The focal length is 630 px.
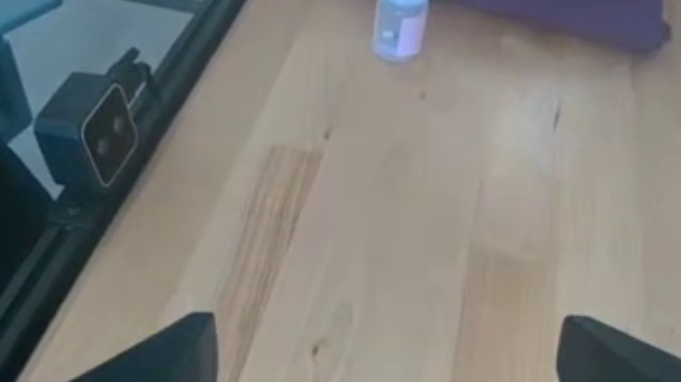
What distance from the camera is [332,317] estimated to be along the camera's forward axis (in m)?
0.31

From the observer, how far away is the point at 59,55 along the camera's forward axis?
1.78 meters

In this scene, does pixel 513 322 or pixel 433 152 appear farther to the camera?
pixel 433 152

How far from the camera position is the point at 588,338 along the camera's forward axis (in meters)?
0.10

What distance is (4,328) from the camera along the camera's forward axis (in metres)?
0.29

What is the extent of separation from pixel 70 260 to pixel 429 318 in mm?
183

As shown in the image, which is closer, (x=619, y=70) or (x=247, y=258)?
(x=247, y=258)

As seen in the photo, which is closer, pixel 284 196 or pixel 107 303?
pixel 107 303

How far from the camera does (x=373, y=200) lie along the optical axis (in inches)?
14.08

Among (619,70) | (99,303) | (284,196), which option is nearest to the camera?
(99,303)

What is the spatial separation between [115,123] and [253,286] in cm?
11.2

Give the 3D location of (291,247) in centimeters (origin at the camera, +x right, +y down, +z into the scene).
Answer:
(-2.6, 3.0, 33.3)

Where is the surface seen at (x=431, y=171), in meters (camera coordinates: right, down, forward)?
(0.054, -0.011, 0.376)

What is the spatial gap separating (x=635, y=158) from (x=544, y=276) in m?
0.12

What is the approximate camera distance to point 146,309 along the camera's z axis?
0.30m

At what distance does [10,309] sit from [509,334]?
24.1 centimetres

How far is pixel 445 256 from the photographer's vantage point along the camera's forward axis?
33.5 centimetres

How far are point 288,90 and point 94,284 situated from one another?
179 mm

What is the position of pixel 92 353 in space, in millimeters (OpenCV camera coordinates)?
(-115, 75, 284)

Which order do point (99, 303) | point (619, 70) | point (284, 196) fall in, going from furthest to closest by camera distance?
point (619, 70)
point (284, 196)
point (99, 303)

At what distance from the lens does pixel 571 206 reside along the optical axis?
366mm

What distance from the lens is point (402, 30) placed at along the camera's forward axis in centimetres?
42.3

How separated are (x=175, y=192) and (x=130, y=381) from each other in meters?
0.28
